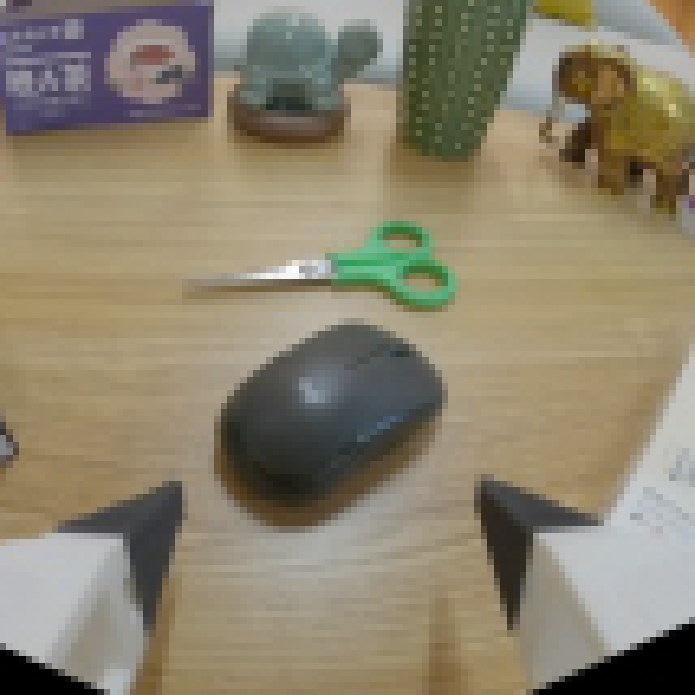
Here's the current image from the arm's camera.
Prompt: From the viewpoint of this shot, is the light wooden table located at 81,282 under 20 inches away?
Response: Yes.

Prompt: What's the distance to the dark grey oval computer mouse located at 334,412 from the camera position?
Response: About 7.9 inches.

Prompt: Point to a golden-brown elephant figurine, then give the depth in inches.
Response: 633,120, 13.3 inches

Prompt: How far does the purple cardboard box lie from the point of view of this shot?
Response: About 12.6 inches.

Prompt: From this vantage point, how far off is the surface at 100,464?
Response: About 8.0 inches.

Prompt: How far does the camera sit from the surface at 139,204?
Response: About 12.2 inches.

